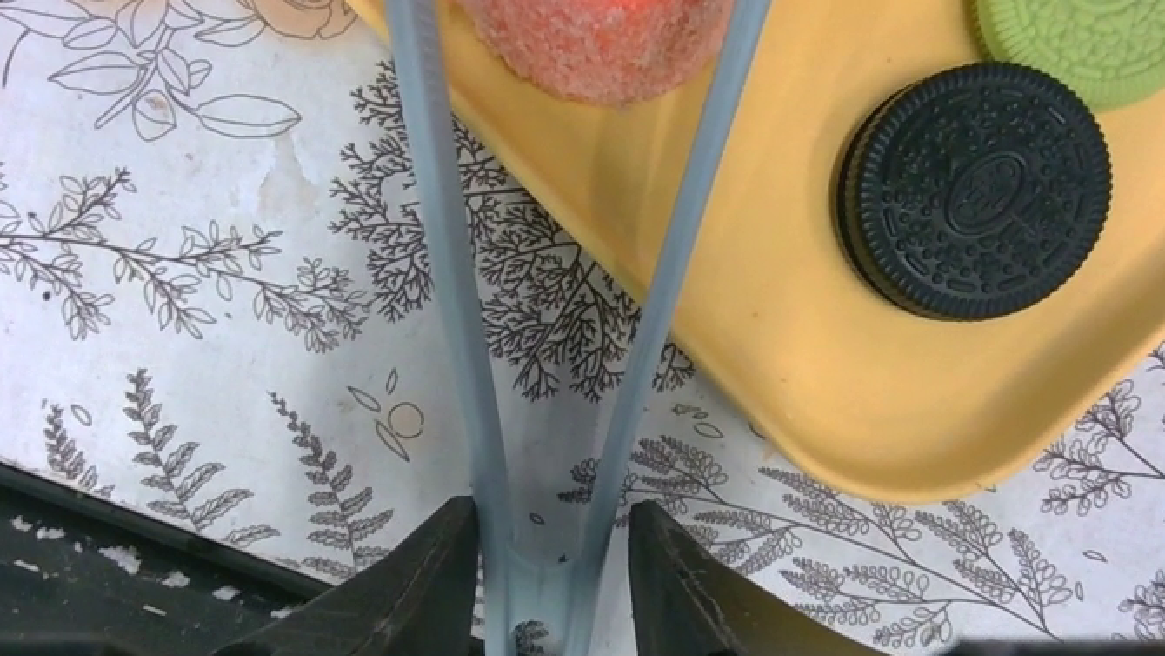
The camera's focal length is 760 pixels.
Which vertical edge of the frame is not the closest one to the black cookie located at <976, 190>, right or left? left
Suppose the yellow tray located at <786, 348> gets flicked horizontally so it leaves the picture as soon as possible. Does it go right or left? right
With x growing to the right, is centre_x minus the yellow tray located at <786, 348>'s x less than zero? yes
